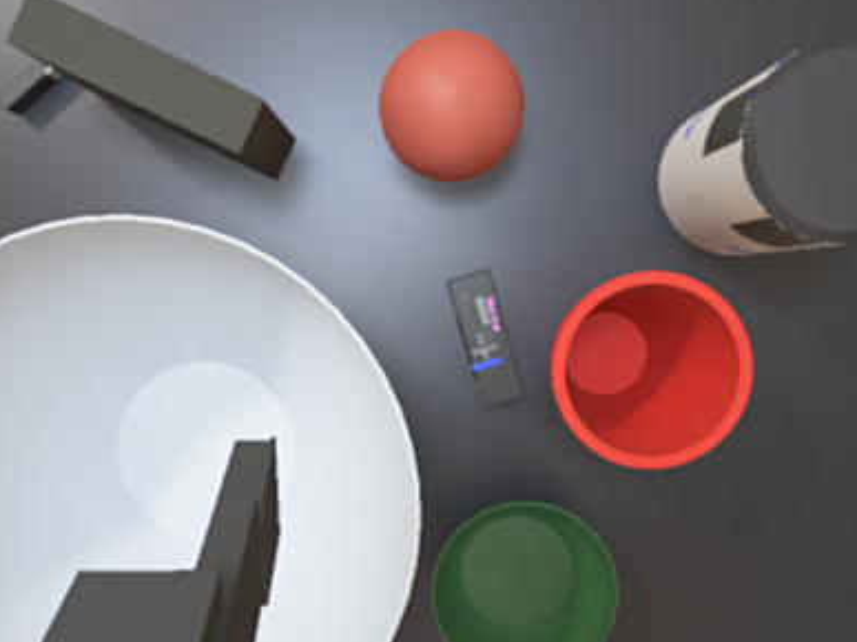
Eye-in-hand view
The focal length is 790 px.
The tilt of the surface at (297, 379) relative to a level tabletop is 49 deg.
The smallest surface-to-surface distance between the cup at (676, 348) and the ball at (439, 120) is 7 cm.
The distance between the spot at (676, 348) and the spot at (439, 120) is 15 cm.
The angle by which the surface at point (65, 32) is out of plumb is 90 deg.
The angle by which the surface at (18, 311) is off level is 64 deg.
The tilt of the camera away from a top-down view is 3 deg.
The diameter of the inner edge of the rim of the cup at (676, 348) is 7 cm.
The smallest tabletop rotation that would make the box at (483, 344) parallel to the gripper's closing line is 73 deg.
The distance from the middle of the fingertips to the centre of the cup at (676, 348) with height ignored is 6 cm.
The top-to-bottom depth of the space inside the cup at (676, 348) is 8 cm.
